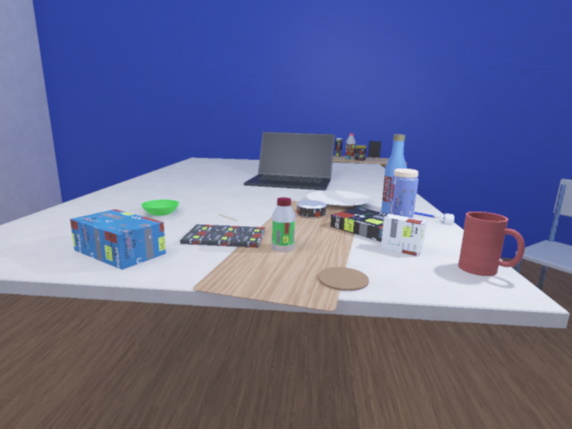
Can you estimate how far the mug located at (486, 244) is from the bottle located at (283, 226)?
(A) 83.2 centimetres
(B) 25.5 centimetres
(C) 56.1 centimetres
(D) 37.9 centimetres
=> (D)
how far away is the plate located at (339, 198) from the camera in this shot
(A) 79.3 centimetres
(B) 123.2 centimetres
=> (B)
Compute the depth of the bottle located at (283, 226) in camera coordinates.
(A) 74.0 centimetres
(B) 153.8 centimetres
=> (A)
What's the depth of the coaster located at (343, 279) in this frame?
(A) 63.1 centimetres
(B) 135.6 centimetres
=> (A)
which one is more distant point (91, 224) or point (111, 423)
(A) point (111, 423)
(B) point (91, 224)
=> (A)
Does the gap between the lens and the mug located at (486, 244) exceed 30 centimetres?
(A) No
(B) Yes
=> (B)
nearer the camera? point (250, 164) or point (292, 222)
(A) point (292, 222)
(B) point (250, 164)
=> (A)
please estimate depth for point (298, 167)
(A) 104.1 centimetres
(B) 251.4 centimetres
(C) 161.8 centimetres
=> (C)
